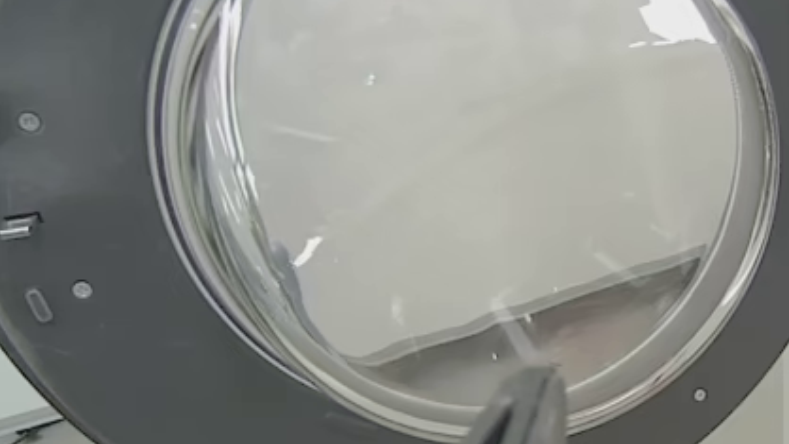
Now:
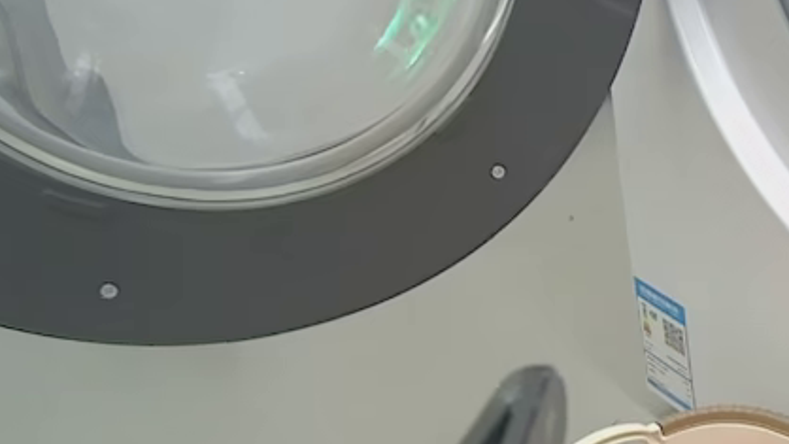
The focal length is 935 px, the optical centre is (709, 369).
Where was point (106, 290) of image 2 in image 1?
out of view
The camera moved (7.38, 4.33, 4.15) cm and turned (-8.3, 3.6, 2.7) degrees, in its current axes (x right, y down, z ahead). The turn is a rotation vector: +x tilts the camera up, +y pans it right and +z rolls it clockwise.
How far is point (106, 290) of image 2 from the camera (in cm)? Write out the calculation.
In image 1: out of view, so can't triangulate
Depth by eye: about 43.9 cm
